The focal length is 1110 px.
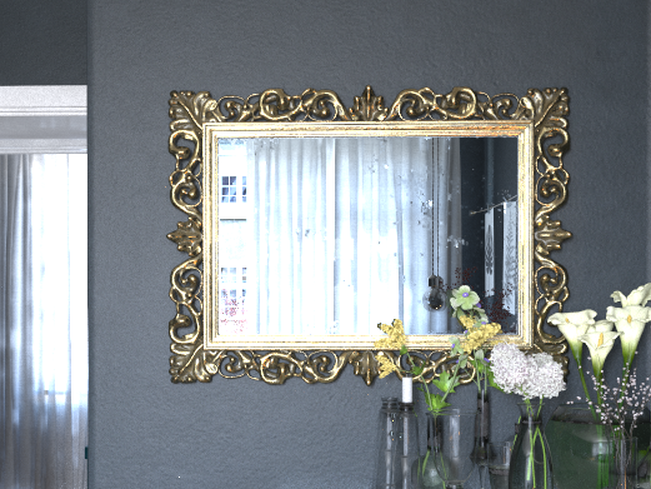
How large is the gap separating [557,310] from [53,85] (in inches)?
84.6

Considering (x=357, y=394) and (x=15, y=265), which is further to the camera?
(x=15, y=265)

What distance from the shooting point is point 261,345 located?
2.89 metres

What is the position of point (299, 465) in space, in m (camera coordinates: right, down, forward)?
(-0.07, 0.59, 2.91)

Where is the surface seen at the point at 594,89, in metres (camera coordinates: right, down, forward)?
(0.70, -0.40, 2.97)

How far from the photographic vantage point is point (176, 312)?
9.50 ft

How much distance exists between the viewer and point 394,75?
2.97 meters

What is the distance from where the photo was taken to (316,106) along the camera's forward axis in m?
2.94

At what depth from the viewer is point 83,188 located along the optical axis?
340 inches

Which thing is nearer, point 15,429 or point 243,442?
point 243,442

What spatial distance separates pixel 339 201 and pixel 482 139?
0.41m

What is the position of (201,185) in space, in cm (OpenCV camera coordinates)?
(-33, -15, 292)

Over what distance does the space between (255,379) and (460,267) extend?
2.01 ft

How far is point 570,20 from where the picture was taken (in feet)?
9.78

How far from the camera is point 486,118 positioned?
2966 millimetres

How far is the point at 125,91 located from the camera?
9.75 ft

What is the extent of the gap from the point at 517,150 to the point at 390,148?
1.09 ft

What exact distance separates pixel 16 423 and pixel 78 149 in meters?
4.21

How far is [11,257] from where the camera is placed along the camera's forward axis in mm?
8676

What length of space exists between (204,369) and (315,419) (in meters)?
0.32

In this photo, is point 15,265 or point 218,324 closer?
point 218,324
